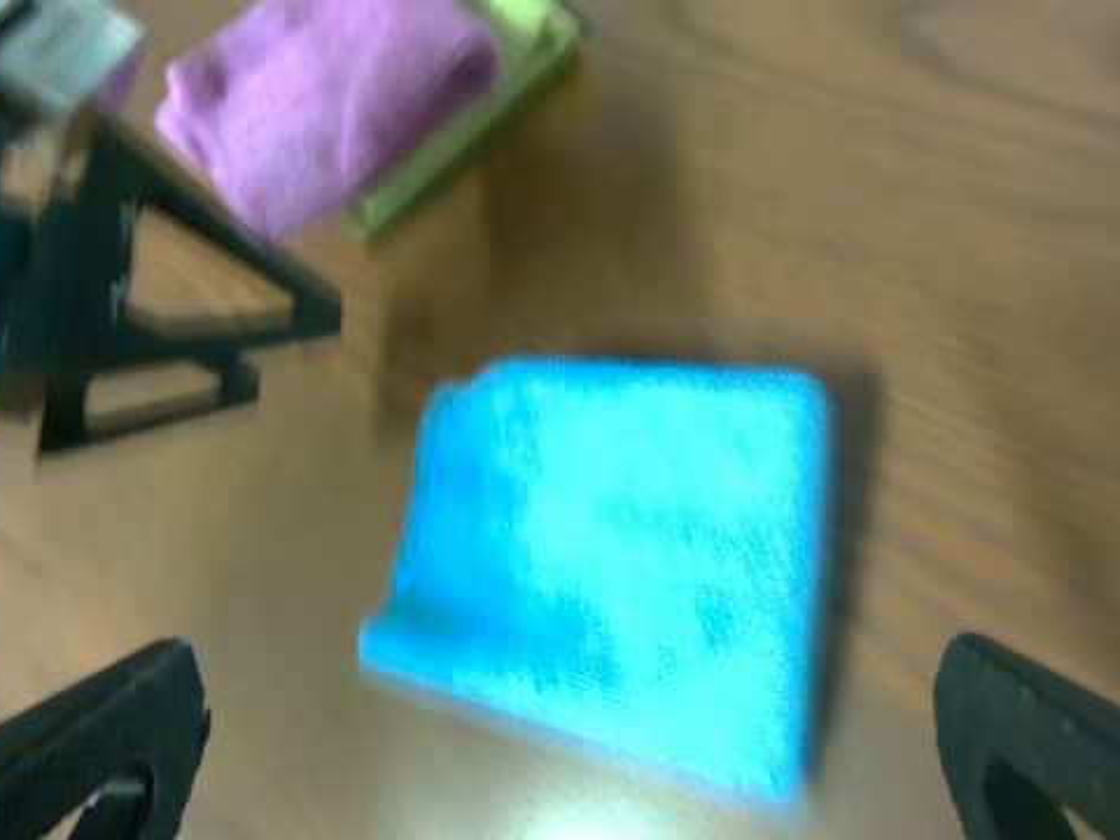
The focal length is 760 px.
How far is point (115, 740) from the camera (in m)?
0.080
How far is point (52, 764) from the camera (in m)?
0.071
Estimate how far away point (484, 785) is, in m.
0.282
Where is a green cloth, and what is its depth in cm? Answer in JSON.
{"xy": [381, 208], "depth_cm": 38.7}
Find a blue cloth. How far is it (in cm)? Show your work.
Position in the image: (603, 605)
Endpoints: (577, 739), (619, 361)
Span in the image = √((619 - 577)² + (739 - 361)²) = 380 px
Actual span ≈ 12.3 cm
Distance from the camera = focal length × actual span / span in the image = 760 × 12.3 / 380 = 24.6 cm
